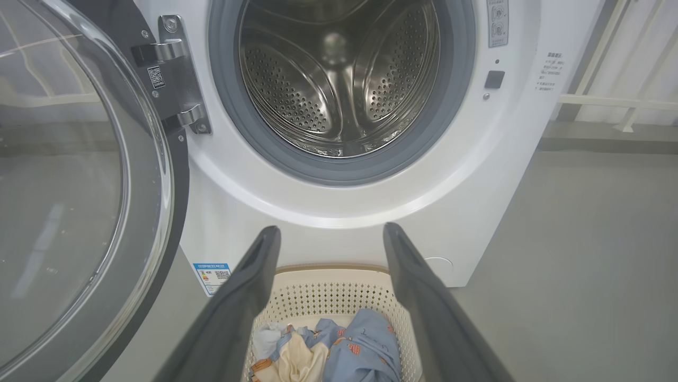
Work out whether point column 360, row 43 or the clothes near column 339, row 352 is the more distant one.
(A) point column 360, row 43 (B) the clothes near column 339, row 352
(A) point column 360, row 43
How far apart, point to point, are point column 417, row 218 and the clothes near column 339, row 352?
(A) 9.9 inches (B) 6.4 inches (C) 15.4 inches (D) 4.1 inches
(A) 9.9 inches
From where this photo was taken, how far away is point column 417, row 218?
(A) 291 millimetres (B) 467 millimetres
(B) 467 millimetres
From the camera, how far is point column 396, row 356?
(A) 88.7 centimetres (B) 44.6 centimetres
(B) 44.6 centimetres
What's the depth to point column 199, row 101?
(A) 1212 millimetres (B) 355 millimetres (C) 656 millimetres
(B) 355 millimetres
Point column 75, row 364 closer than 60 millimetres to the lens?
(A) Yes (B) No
(B) No
